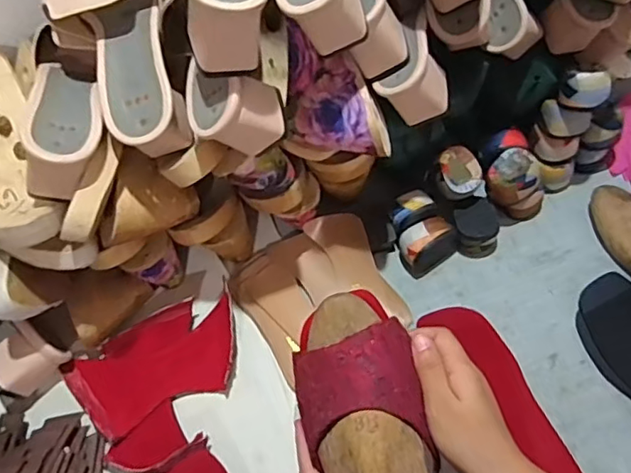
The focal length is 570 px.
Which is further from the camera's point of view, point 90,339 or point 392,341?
point 90,339

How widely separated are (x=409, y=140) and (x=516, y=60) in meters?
0.149

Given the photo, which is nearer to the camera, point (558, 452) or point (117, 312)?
point (558, 452)

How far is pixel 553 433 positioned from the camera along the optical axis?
0.535 m

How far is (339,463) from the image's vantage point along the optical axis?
0.375m

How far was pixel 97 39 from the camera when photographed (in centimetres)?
49.0

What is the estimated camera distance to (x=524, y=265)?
0.651 meters

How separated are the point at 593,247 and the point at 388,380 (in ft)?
1.276

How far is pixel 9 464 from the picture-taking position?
53.3 cm

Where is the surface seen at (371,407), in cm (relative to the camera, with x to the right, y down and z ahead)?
(3.7, 11.3, 37.1)

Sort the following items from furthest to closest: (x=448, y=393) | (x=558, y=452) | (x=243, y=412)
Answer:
(x=243, y=412)
(x=558, y=452)
(x=448, y=393)

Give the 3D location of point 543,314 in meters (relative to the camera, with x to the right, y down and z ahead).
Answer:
(0.252, 0.087, 0.616)

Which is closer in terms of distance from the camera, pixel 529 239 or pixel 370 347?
pixel 370 347

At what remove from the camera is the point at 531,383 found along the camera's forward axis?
578 millimetres

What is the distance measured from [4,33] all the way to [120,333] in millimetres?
325

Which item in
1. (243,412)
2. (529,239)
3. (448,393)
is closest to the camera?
(448,393)

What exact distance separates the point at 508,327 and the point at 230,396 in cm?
30.7

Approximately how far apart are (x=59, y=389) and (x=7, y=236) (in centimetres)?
21.1

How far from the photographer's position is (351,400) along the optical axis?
37.8 cm

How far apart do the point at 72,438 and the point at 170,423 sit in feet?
0.301

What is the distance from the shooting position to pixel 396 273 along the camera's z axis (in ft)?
2.157

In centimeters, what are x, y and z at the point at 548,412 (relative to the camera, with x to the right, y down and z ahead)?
(23.7, 17.9, 56.3)

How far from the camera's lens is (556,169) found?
65.2 cm
